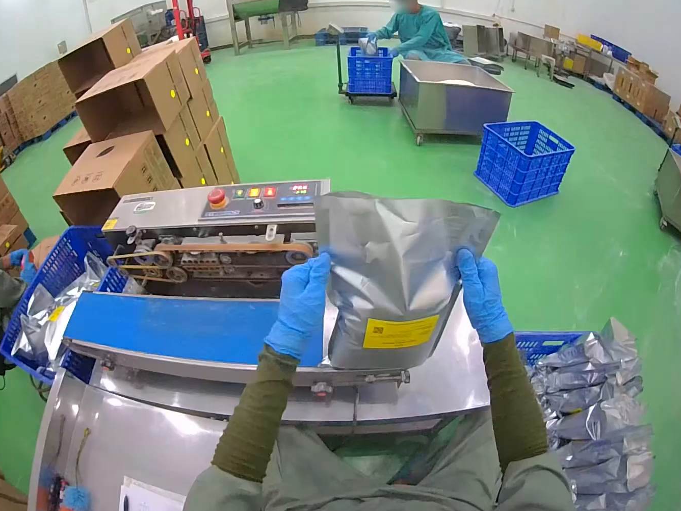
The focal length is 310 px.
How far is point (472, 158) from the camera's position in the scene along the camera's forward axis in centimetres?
205.6

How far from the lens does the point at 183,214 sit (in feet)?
1.990

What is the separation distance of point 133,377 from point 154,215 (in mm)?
424

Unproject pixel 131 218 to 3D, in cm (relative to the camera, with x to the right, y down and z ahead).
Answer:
(-48.8, -8.3, 61.2)

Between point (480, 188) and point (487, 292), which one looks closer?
point (487, 292)

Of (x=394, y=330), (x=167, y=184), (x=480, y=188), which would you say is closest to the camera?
(x=394, y=330)

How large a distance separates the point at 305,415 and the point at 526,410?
428 mm

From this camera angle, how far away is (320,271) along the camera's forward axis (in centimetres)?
37.2

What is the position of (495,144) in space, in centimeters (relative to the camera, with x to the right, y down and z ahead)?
(101.5, -71.1, 177.8)

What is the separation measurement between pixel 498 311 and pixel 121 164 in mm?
1127

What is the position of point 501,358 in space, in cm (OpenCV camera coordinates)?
(22.3, 14.4, 37.8)

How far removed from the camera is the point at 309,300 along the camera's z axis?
36.8 cm

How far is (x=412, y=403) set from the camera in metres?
0.615

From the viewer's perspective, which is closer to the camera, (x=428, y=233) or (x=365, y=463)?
(x=428, y=233)

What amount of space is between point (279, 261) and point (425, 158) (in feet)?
6.946

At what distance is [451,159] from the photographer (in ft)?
7.130

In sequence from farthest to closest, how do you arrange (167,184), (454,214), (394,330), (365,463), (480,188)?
(480,188) > (167,184) > (365,463) > (394,330) > (454,214)

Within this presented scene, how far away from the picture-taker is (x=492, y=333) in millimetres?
391

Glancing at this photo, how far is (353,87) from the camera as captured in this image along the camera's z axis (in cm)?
308.1

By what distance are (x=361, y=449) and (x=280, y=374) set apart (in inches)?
30.24

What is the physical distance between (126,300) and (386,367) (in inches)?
22.63

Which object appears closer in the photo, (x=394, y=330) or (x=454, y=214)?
(x=454, y=214)

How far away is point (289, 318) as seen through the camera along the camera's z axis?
37.5cm
